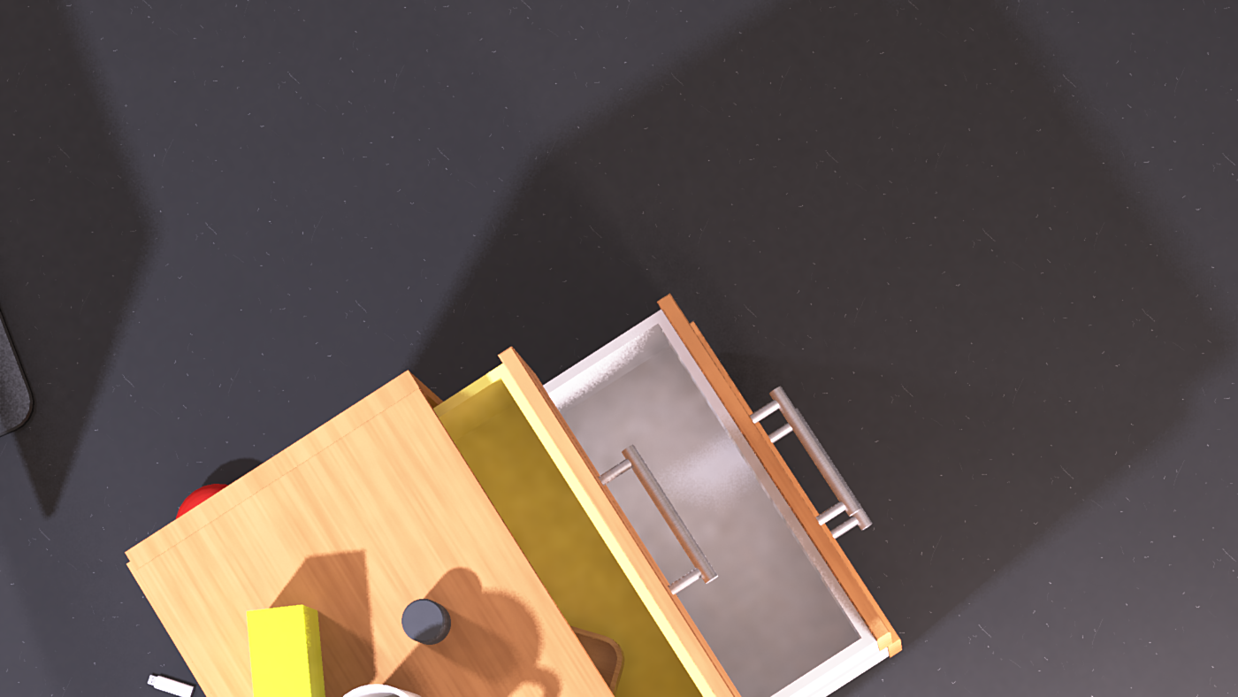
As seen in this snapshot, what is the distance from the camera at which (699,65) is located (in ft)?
9.64

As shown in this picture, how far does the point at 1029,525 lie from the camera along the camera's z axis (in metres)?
2.85

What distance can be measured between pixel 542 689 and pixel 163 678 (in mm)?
652

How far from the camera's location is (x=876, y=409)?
9.443 ft

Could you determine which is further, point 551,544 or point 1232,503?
point 1232,503

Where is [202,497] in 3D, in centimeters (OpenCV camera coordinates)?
(-36.2, 12.9, 285.9)

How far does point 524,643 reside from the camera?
7.708 ft

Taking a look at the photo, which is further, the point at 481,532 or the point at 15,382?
the point at 15,382

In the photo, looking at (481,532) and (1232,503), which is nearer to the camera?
(481,532)

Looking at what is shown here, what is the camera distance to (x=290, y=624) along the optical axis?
2.31m

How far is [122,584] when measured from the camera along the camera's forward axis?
2.92 m

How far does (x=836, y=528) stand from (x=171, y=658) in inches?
23.80

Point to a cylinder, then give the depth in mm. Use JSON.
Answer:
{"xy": [426, 622], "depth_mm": 2324}

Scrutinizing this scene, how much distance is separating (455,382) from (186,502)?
0.26 m

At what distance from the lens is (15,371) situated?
2944 mm

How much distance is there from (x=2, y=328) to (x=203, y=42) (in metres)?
0.32

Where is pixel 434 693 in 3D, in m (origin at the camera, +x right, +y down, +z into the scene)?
(-0.132, 0.247, 2.350)

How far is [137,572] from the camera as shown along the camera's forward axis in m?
2.38
